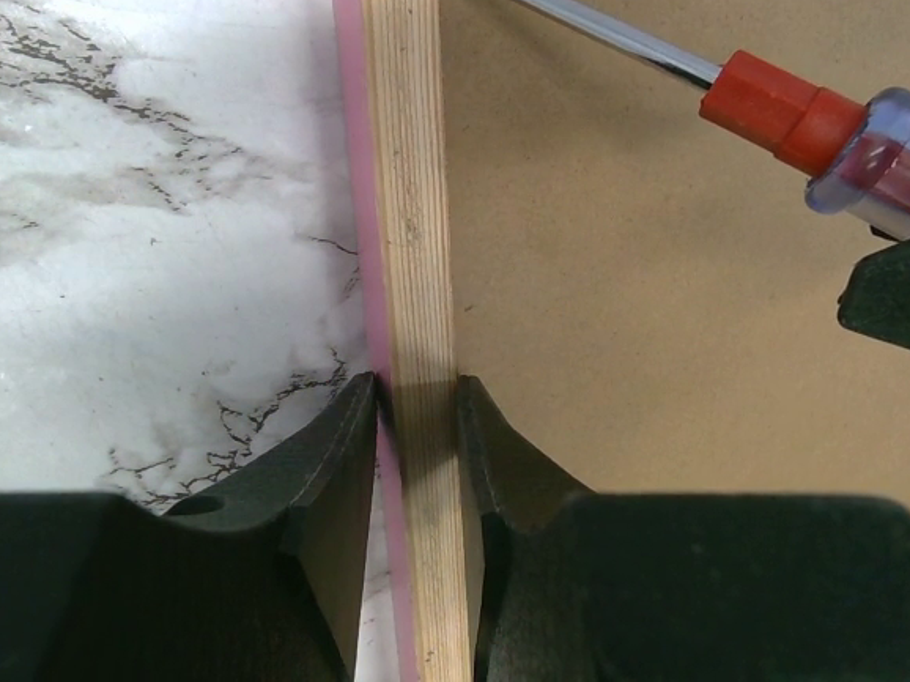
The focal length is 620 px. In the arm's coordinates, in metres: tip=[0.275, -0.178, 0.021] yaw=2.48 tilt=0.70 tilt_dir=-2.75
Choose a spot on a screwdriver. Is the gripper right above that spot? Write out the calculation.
Screwdriver: pixel (871, 158)
Where the gripper would land: (416, 389)
Error right in the picture ≈ 0.046 m
Error up in the picture ≈ 0.056 m
Picture right, in the arm's axes = (cos(yaw), sin(yaw)) = (cos(2.48), sin(2.48)) = (-0.789, 0.614)
Picture up, in the arm's axes = (-sin(yaw), cos(yaw)) = (-0.614, -0.789)
Move = error right × picture right + error up × picture up = 0.046 × (-0.789, 0.614) + 0.056 × (-0.614, -0.789) = (-0.071, -0.016) m
Goal = tip + move = (0.275, -0.178) + (-0.071, -0.016) = (0.204, -0.194) m
Distance to move = √((-0.071)² + (-0.016)²) = 0.073 m
Lined up (within 0.02 m)? 0.073 ≥ 0.02, so no
